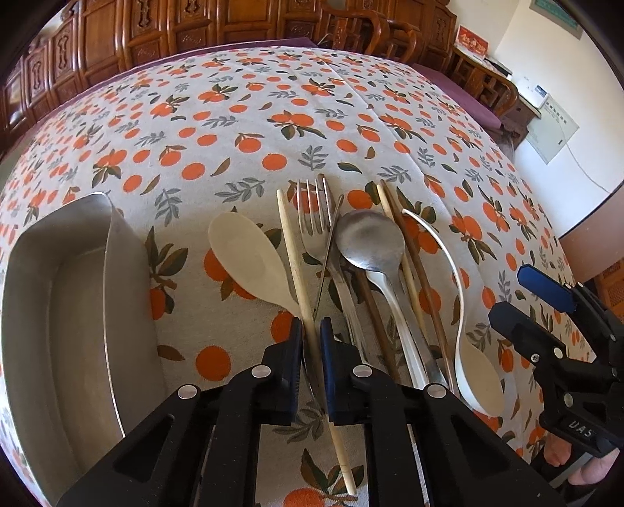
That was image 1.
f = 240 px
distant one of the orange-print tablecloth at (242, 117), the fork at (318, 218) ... The orange-print tablecloth.
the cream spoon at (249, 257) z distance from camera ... 14 cm.
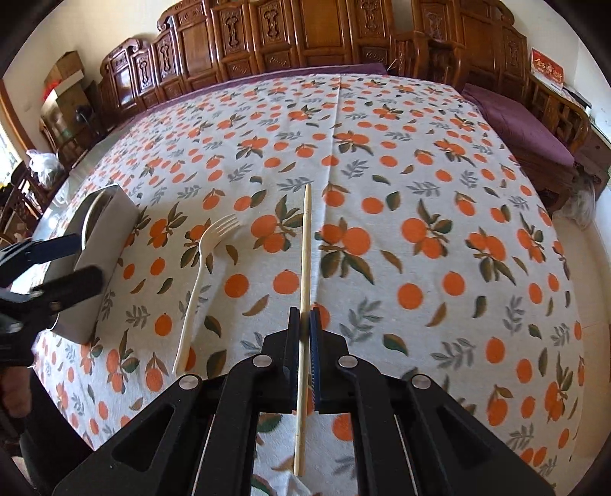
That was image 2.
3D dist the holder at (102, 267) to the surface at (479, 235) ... 41 cm.
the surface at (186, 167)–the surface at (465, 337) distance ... 39 cm.
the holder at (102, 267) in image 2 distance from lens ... 20 cm.
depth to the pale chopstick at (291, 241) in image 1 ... 15 cm.
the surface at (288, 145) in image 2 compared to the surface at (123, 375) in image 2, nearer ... The surface at (123, 375) in image 2.
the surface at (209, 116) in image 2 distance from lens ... 41 cm.
